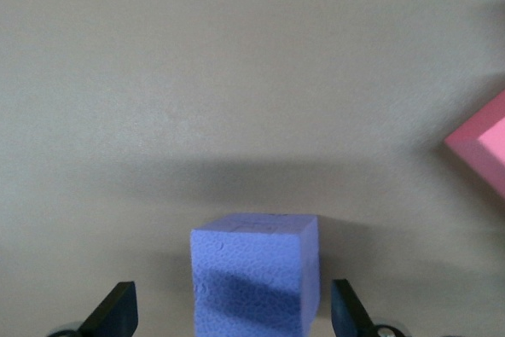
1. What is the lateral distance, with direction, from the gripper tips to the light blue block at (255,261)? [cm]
right by 1.0
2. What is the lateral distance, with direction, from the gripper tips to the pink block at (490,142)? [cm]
right by 10.7
